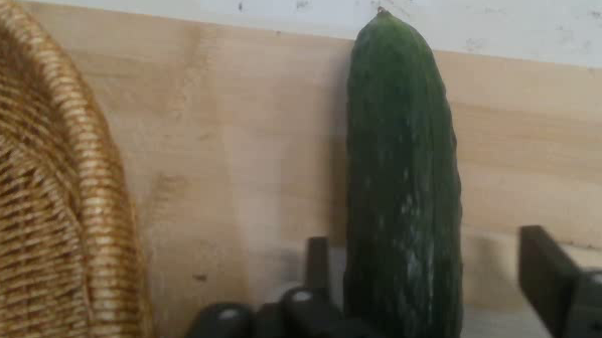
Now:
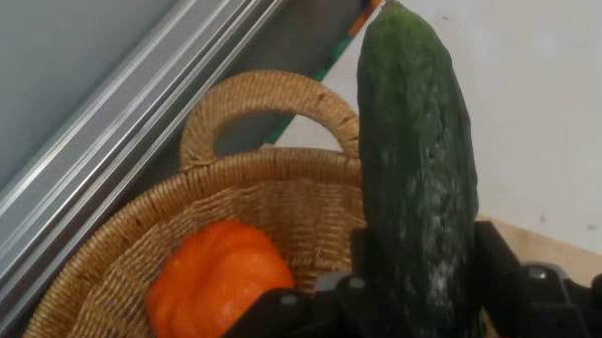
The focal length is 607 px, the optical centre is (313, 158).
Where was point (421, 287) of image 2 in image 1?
moved
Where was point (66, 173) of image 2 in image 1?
out of view
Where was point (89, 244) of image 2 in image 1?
out of view
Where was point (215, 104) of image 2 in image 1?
out of view
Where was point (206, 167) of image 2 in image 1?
out of view
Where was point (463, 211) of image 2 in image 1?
moved
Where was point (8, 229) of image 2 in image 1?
out of view
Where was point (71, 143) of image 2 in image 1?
out of view
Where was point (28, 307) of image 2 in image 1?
out of view
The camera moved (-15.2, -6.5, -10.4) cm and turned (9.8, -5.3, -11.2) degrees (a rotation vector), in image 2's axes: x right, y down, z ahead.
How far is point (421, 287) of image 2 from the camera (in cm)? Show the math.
In image 1: it moved, so can't triangulate
Depth by eye: about 15.7 cm
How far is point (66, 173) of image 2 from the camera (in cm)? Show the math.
In image 1: out of view, so can't triangulate
Depth by eye: about 43.9 cm
